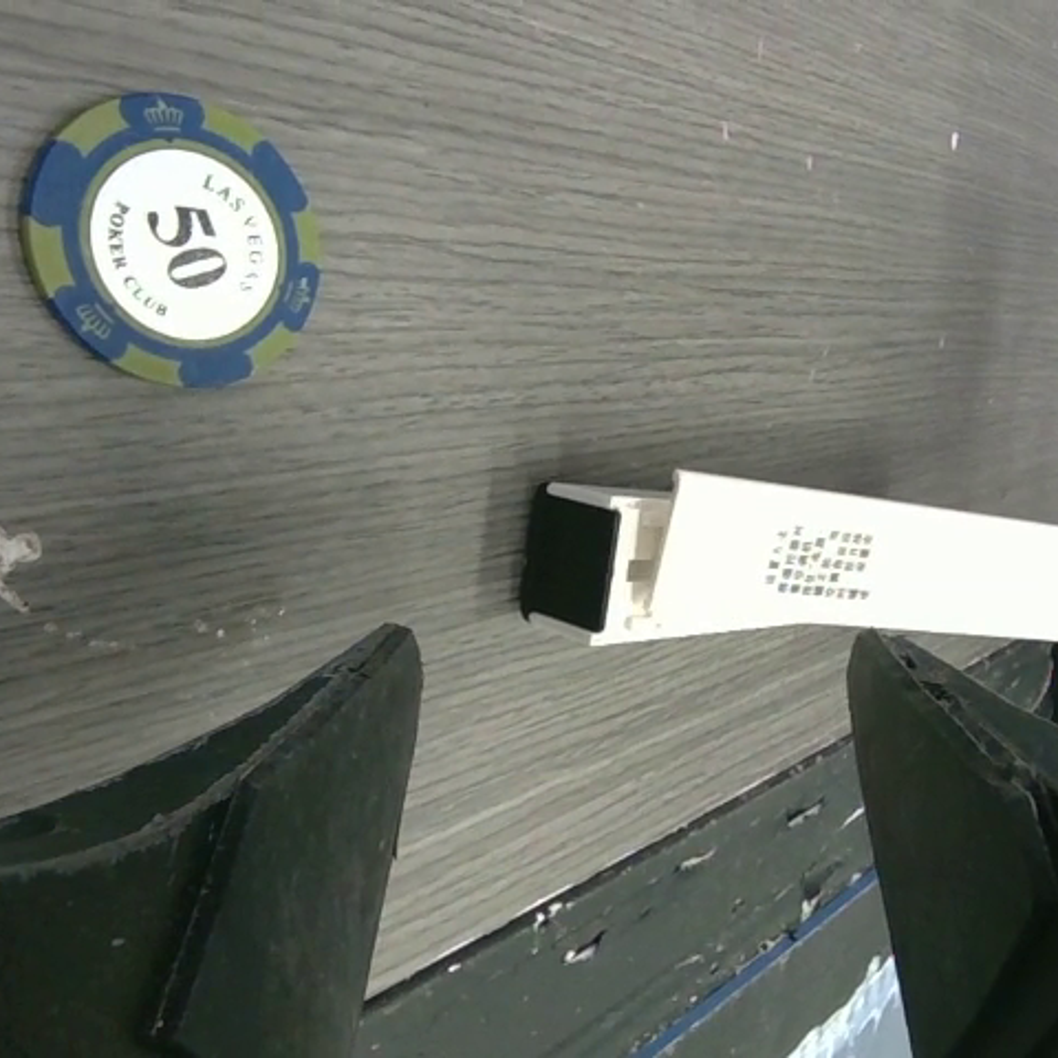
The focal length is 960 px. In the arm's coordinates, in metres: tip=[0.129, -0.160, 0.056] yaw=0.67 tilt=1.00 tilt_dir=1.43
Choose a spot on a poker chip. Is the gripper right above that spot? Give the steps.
Poker chip: at (164, 210)
Going straight down, the gripper lands at: (448, 581)
Gap right in the image: about -0.045 m
Gap up in the image: about 0.065 m
Image right, in the arm's axes = (cos(yaw), sin(yaw)) = (cos(0.67), sin(0.67)) = (0.784, 0.621)
Image up, in the arm's axes = (-sin(yaw), cos(yaw)) = (-0.621, 0.784)
Move = gap right * image right + gap up * image up = -0.045 * (0.784, 0.621) + 0.065 * (-0.621, 0.784) = (-0.076, 0.023) m
New position = tip + move = (0.129, -0.160) + (-0.076, 0.023) = (0.053, -0.137) m
Distance to move = sqrt((-0.076)^2 + 0.023^2) = 0.079 m
Lined up (within 0.02 m)? 0.079 >= 0.02, so no
